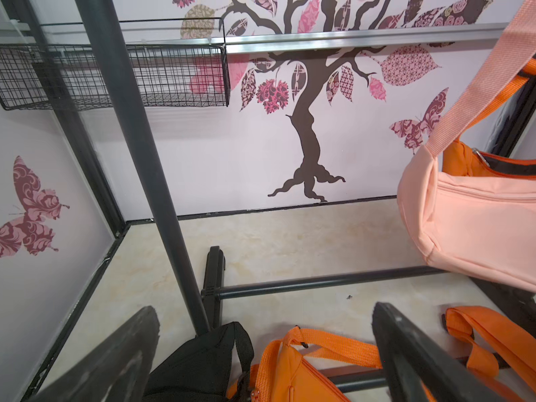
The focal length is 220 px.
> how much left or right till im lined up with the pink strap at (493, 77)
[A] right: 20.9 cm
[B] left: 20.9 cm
A
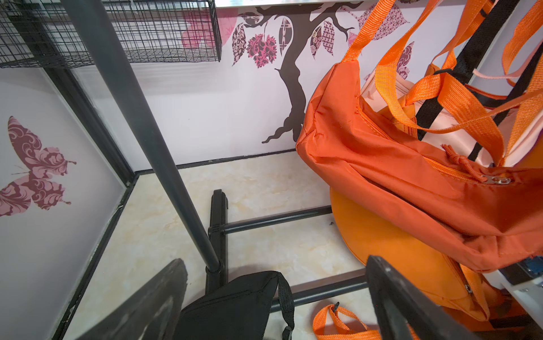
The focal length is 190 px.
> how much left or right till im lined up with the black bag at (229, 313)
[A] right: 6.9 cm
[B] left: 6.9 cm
B
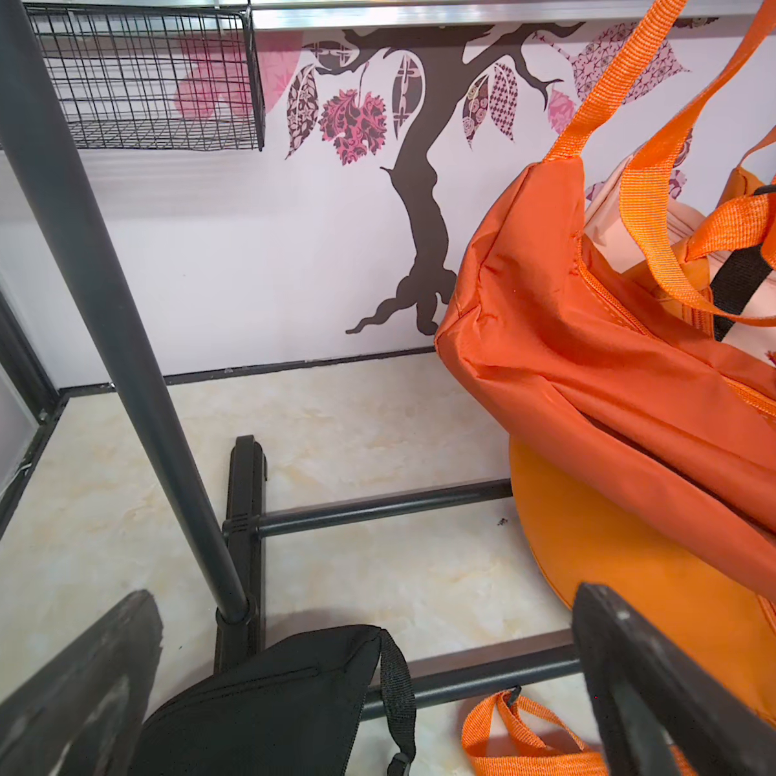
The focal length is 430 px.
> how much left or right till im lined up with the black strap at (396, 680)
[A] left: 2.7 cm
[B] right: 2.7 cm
B
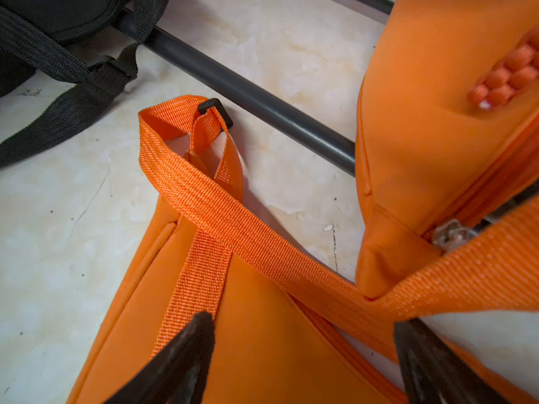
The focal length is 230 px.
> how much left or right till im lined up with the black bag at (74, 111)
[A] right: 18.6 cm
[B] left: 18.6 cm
B
